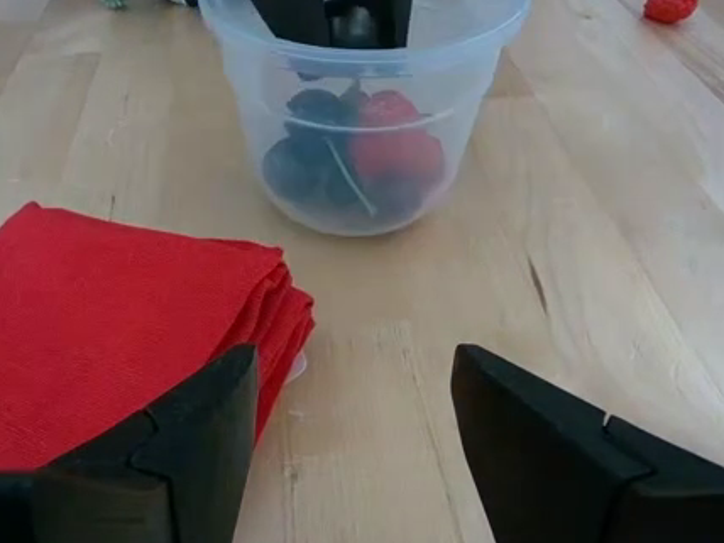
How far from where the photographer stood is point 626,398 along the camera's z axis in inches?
7.17

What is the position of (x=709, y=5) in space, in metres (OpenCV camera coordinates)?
(0.229, -0.176, 0.386)

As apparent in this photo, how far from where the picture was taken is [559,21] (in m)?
0.362

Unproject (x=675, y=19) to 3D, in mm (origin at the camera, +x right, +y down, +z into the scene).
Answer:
(192, -155, 356)

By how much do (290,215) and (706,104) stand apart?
234 mm

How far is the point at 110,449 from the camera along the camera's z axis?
6.2 centimetres

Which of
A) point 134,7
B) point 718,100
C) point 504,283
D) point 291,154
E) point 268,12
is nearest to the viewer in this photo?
point 268,12

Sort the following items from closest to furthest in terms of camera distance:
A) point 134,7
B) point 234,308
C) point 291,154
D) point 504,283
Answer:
point 234,308 → point 291,154 → point 504,283 → point 134,7

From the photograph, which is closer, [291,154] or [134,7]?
[291,154]

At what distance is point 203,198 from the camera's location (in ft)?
0.759

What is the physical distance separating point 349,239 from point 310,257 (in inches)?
0.73

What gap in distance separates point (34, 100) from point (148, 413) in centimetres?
27.1

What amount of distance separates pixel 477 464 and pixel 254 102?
0.430ft

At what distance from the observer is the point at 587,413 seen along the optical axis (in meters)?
0.078

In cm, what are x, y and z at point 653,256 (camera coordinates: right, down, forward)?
(11.4, -0.6, 22.6)

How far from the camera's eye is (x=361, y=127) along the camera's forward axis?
0.172m

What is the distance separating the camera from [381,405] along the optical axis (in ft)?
0.569

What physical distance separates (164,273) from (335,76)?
7.4 cm

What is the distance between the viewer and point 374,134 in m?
0.175

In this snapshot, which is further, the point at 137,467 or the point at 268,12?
the point at 268,12

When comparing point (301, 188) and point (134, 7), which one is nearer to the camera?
point (301, 188)

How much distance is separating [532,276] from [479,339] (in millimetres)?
38

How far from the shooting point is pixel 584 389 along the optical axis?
18.3 cm
